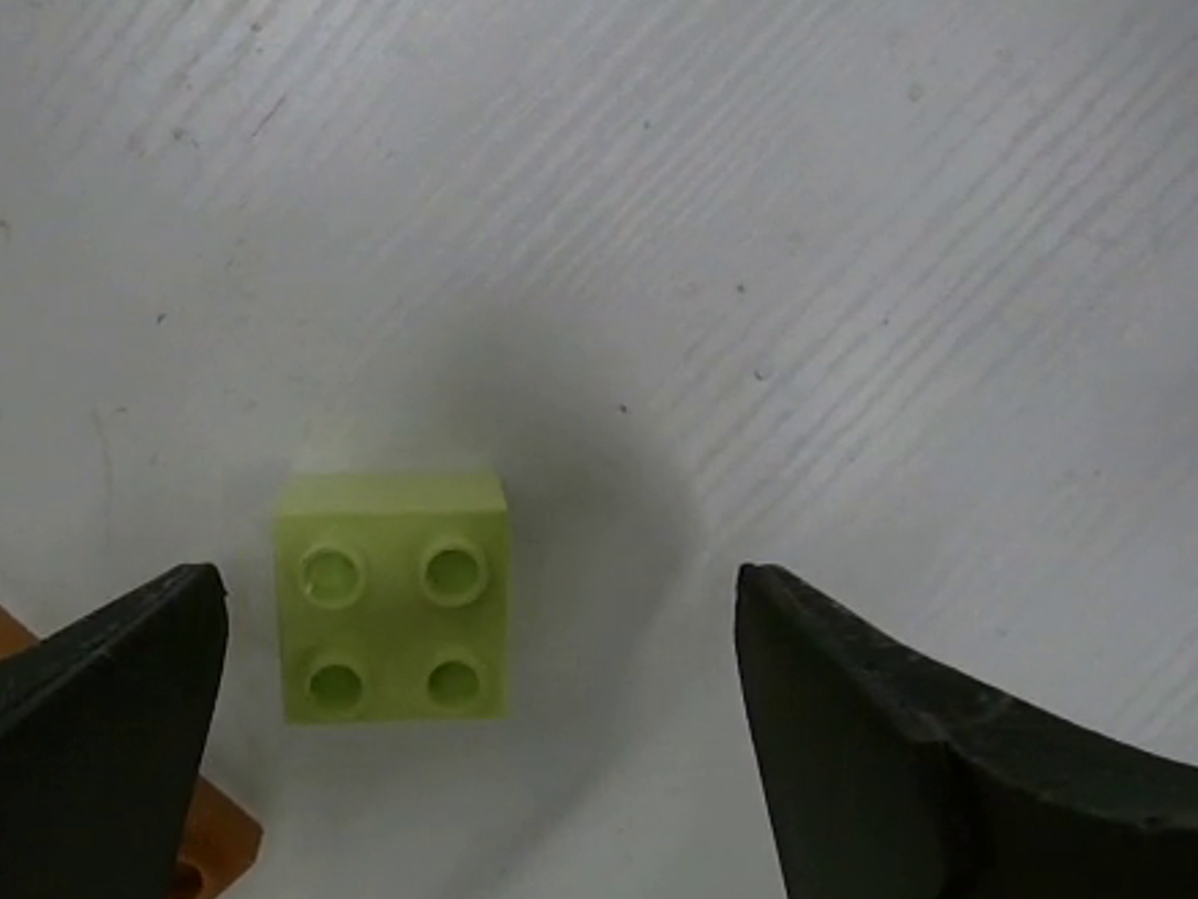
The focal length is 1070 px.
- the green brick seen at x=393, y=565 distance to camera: 14.3 cm
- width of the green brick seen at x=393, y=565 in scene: 3.1 cm
